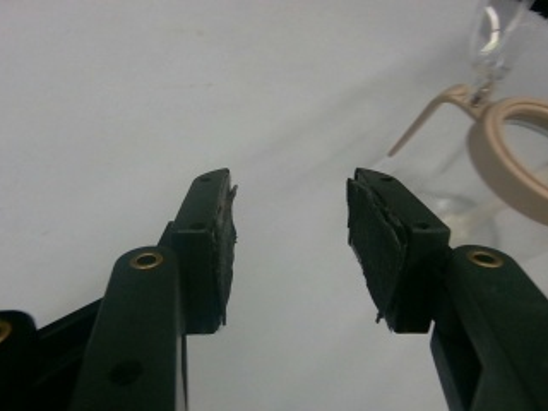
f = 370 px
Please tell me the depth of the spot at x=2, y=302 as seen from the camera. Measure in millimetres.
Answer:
185 mm
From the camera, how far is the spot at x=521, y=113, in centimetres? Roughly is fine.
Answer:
22 cm
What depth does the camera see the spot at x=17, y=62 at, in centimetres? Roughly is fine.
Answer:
27 cm
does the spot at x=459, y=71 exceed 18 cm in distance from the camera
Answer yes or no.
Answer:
yes
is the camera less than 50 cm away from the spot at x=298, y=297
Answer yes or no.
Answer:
yes
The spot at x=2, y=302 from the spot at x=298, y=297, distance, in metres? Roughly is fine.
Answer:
0.16 m
